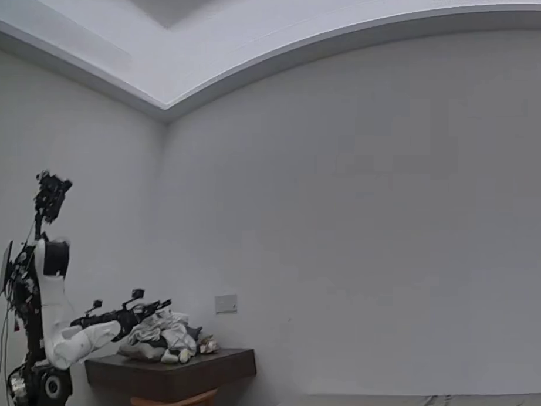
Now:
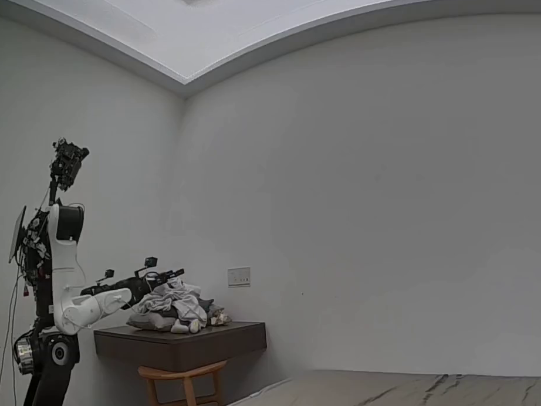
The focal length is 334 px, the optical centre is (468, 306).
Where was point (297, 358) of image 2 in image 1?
[288, 382]
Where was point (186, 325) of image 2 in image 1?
[176, 354]
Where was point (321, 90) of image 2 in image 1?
[301, 113]
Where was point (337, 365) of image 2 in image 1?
[327, 389]
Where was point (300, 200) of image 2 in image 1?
[284, 226]
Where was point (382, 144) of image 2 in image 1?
[362, 167]
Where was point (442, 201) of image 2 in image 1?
[424, 223]
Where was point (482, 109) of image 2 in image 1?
[460, 129]
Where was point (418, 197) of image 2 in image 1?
[400, 220]
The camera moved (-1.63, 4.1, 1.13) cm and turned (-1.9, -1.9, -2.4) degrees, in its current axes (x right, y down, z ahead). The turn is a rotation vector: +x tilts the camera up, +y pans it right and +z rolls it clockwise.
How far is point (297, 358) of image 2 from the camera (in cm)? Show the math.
Same point in image 1: (288, 382)
Lens distortion: too large to triangulate
Depth ≈ 152.5 cm
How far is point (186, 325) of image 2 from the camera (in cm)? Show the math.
Same point in image 1: (176, 354)
Lens distortion: too large to triangulate
Depth ≈ 113.2 cm
